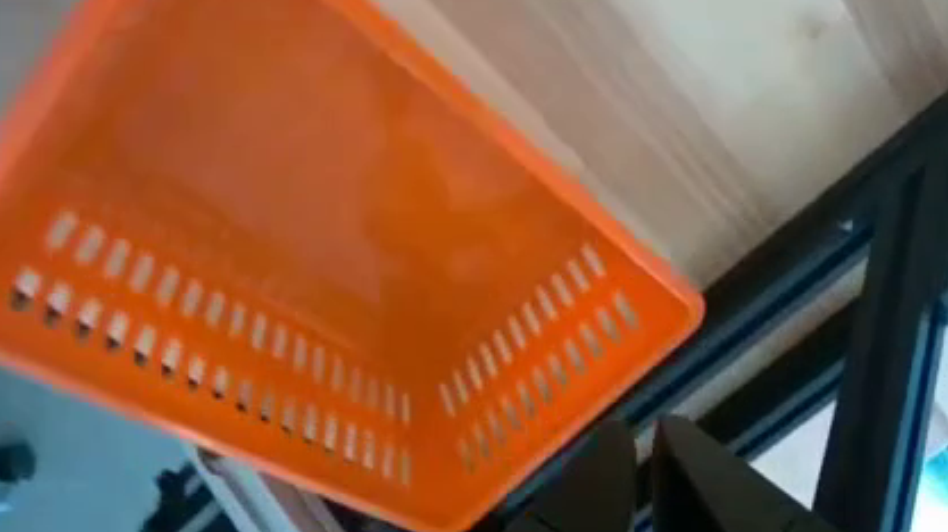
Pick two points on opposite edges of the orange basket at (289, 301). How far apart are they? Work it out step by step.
True size ~ 16.8 cm
Opposite edges: (29, 79), (566, 443)
Size in the image = sqrt((566 - 29)**2 + (443 - 79)**2) = 649 px
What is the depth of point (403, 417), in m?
0.27
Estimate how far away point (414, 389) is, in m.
0.28
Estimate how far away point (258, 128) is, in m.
0.20
